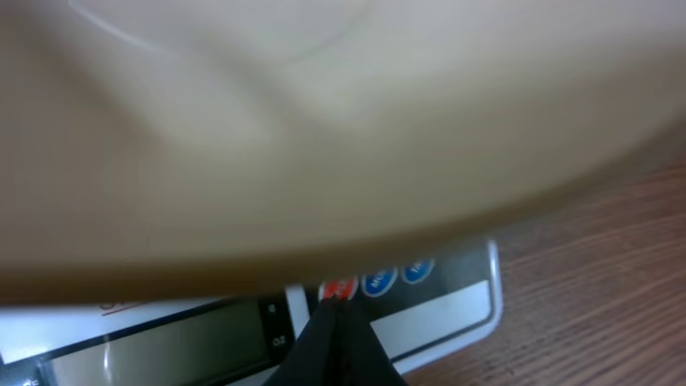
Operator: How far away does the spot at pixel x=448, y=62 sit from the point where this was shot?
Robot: About 14.5 cm.
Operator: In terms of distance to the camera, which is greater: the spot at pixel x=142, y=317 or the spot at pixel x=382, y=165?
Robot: The spot at pixel x=382, y=165.
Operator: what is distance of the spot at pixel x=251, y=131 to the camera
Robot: About 12.5 cm.
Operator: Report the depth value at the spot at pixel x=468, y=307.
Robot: About 12.4 cm.
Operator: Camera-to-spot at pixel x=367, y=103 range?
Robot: About 13.6 cm.
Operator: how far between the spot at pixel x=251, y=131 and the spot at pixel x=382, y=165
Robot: About 5.1 cm.
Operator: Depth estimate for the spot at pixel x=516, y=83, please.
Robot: About 15.8 cm.
